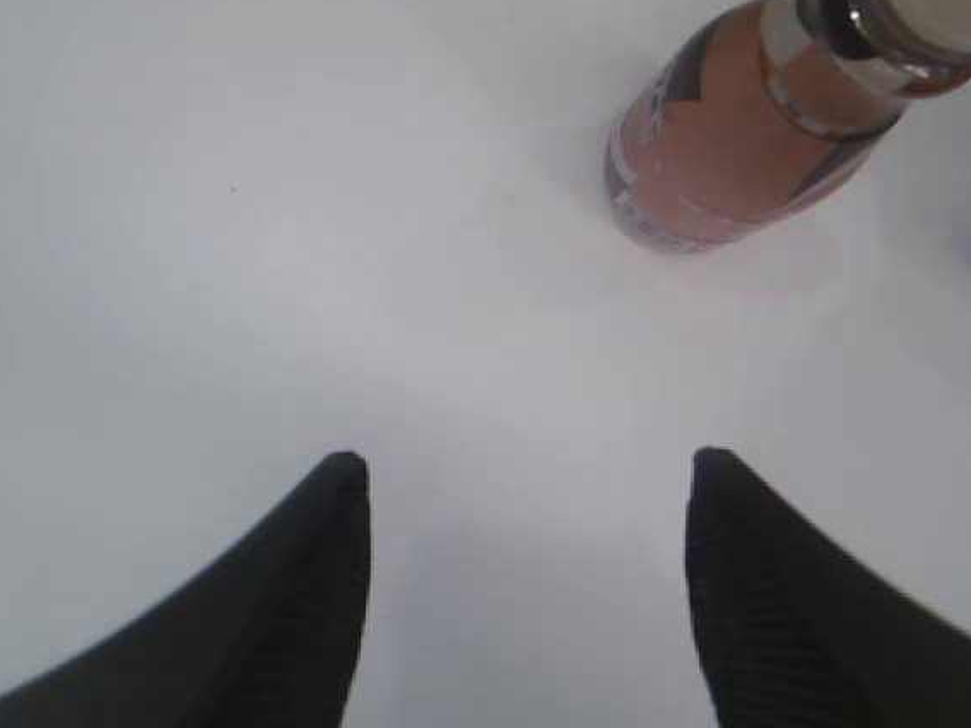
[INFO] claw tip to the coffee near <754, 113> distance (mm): 115
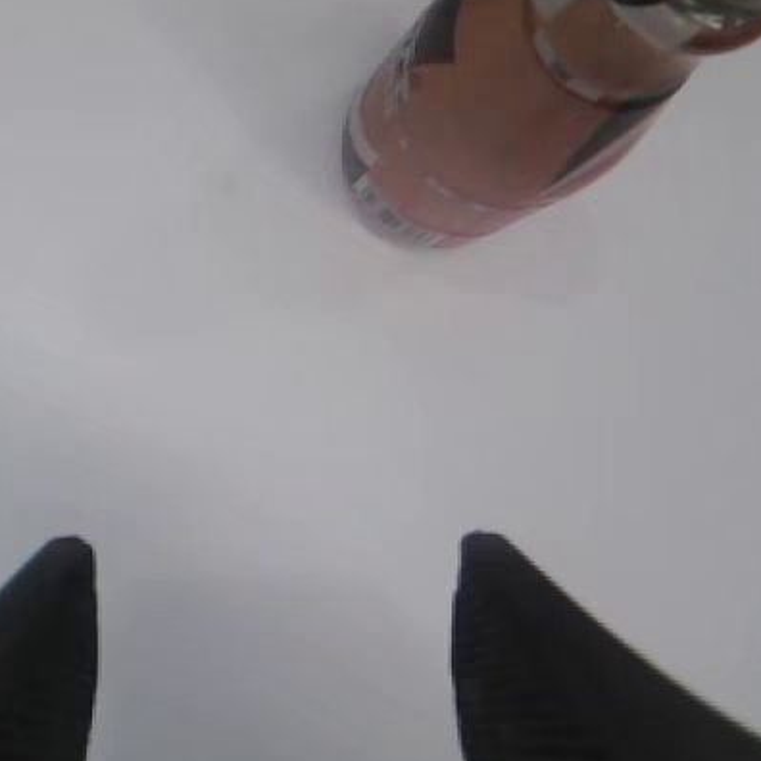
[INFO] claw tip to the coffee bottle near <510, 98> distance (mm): 118
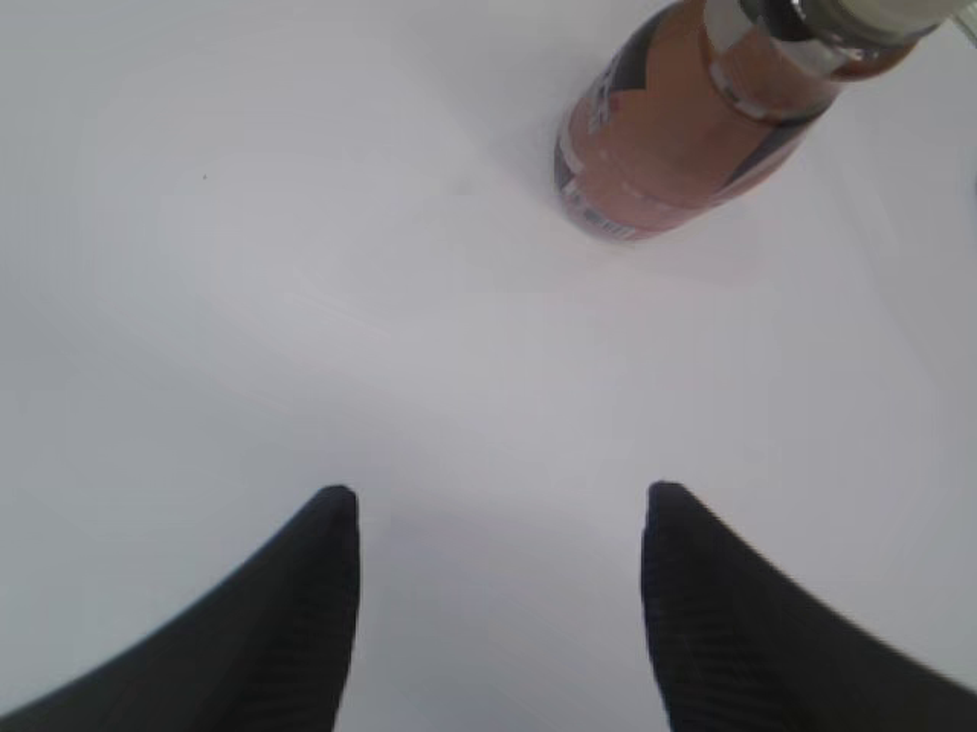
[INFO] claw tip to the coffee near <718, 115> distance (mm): 118
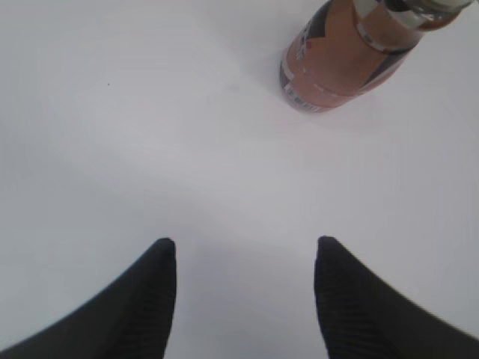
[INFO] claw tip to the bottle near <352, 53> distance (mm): 121
